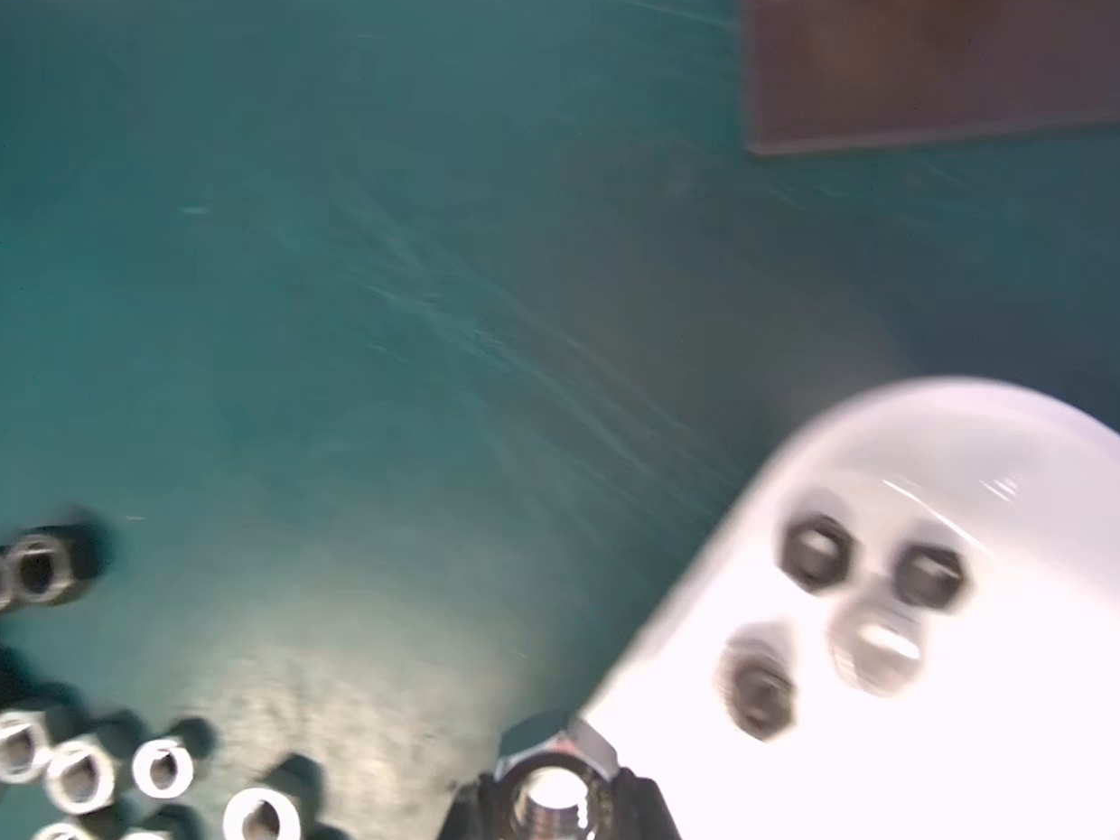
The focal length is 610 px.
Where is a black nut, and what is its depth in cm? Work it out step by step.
Location: (816, 551)
Edge pixels: (809, 591), (825, 515)
Apparent size = sqrt((825 - 809)**2 + (591 - 515)**2) = 78 px
Physical size ~ 2.3 cm
Depth = focal length * physical size / apparent size = 610 * 2.3 / 78 = 18.0 cm
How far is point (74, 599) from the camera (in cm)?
21.9
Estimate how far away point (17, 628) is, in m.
0.222
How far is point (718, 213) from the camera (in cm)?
20.2
